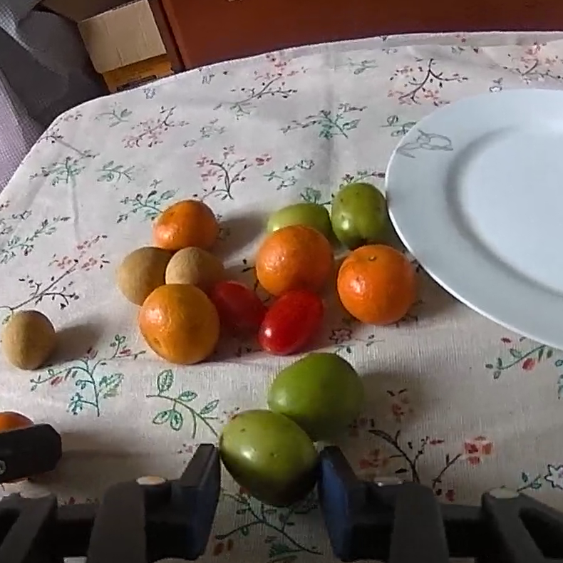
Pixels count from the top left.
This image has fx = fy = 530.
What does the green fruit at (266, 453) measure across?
1.2 inches.
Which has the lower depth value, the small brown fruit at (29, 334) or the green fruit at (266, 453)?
The green fruit.
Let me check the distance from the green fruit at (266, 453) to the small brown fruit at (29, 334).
5.9 inches.
